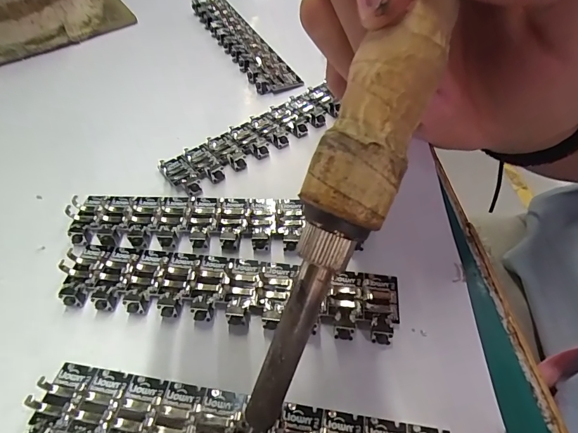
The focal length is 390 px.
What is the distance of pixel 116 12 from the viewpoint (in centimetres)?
25.5

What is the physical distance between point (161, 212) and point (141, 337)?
0.157 feet

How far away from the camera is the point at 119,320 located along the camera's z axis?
126mm

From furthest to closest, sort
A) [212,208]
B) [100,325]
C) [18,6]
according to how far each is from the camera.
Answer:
[18,6] > [212,208] > [100,325]

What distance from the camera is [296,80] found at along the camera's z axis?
0.200m

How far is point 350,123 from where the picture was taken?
0.278 ft

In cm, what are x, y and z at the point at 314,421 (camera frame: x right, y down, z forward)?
(0.7, 5.5, 10.6)

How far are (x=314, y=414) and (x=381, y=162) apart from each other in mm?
71

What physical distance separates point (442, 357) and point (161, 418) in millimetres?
82

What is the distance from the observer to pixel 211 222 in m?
0.144

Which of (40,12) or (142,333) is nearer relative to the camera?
(142,333)

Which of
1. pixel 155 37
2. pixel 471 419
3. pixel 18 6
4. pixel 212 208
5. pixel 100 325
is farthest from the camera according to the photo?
pixel 155 37

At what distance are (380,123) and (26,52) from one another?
0.770 ft

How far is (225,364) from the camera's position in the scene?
0.382 feet

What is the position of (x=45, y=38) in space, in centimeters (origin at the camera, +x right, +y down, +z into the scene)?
(-14.3, -10.5, 22.9)

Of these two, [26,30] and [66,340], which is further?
[26,30]

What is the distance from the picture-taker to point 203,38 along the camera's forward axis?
0.241 m

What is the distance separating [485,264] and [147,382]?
0.382 feet

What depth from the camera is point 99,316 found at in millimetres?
127

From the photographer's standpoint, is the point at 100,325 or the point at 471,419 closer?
the point at 471,419

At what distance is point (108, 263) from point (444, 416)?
116 millimetres

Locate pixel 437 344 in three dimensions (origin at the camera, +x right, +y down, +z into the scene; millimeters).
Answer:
(45, 39, 119)

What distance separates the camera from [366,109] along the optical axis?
0.272ft
